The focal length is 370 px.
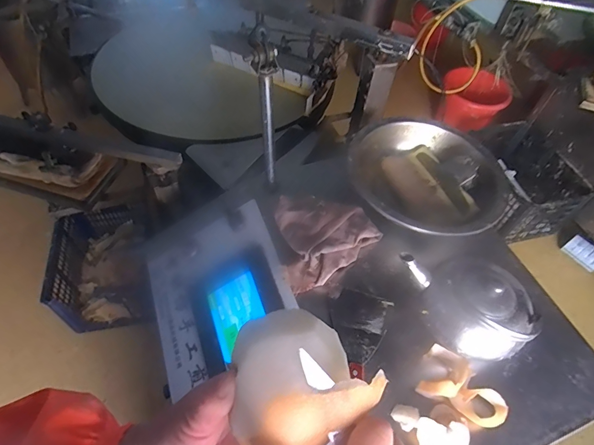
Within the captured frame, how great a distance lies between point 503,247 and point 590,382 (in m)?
0.21

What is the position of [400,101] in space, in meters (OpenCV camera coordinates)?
(0.578, -0.678, 2.090)

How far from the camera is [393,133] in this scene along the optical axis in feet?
2.27

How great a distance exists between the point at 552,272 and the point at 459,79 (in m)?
1.00

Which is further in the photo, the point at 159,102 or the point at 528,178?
the point at 528,178

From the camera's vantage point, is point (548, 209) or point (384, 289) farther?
point (548, 209)

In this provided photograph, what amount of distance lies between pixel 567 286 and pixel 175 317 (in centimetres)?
159.5

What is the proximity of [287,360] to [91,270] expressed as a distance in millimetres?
1355

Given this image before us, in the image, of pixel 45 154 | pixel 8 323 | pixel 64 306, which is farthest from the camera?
pixel 8 323

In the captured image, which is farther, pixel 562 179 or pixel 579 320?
pixel 562 179

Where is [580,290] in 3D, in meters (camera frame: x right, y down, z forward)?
(1.150, 0.277, 1.513)

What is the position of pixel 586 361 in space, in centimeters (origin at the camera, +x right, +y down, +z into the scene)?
(40.4, 19.5, 52.1)

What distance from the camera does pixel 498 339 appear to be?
459mm

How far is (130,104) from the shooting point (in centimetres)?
147.1

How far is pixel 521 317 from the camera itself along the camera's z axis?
1.503 feet

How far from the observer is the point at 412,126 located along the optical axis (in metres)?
0.69

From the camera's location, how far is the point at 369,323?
1.695 ft

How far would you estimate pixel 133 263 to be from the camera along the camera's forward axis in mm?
1274

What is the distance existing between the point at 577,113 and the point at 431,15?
0.79 m

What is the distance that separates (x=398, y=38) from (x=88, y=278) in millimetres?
1254

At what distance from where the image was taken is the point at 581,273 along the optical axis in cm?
155.5

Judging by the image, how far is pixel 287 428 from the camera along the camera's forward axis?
204mm

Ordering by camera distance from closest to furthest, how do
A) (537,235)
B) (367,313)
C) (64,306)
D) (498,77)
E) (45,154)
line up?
1. (367,313)
2. (45,154)
3. (64,306)
4. (537,235)
5. (498,77)
